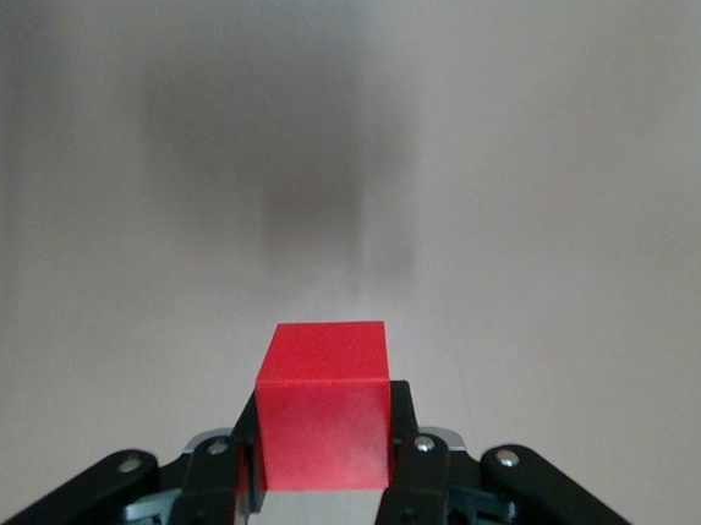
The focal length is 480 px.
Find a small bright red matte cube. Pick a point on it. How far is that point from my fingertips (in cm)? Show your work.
Where the fingertips would meet: at (332, 405), depth ≈ 16.4 cm
Small bright red matte cube: at (324, 383), depth ≈ 12.1 cm
Forward = object depth - fingertip depth = 12.1 - 16.4 = -4.3 cm
Right of the fingertips ≈ 0.1 cm
Down from the fingertips ≈ -2.1 cm
Distance = √(forward² + right² + down²) = √((-4.3)² + 0.1² + (-2.1)²) = 4.8 cm
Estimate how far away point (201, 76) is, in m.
0.243
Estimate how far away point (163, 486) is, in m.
0.109
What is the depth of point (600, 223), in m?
0.269
